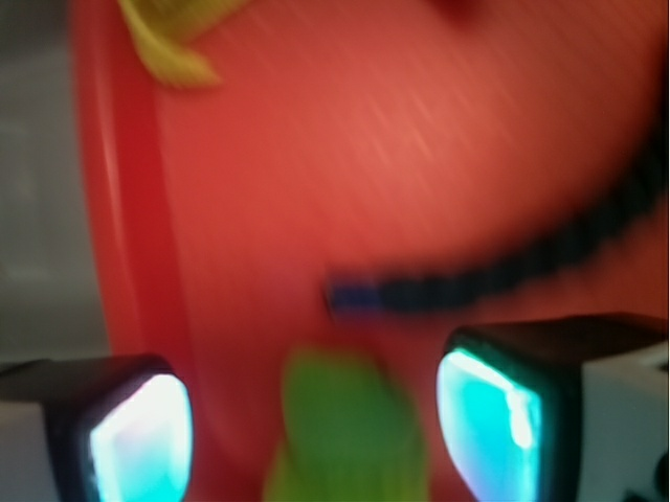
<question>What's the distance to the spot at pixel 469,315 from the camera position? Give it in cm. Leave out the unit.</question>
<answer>10.9</answer>
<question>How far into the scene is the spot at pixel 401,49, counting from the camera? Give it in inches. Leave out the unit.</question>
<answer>4.1</answer>
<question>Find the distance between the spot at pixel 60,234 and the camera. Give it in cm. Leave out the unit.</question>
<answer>13.2</answer>
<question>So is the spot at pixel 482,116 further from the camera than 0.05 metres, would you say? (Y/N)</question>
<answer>Y</answer>
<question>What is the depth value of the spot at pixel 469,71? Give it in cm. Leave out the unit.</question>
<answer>10.2</answer>
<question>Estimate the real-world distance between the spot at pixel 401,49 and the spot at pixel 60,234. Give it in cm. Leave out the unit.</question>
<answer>14.3</answer>
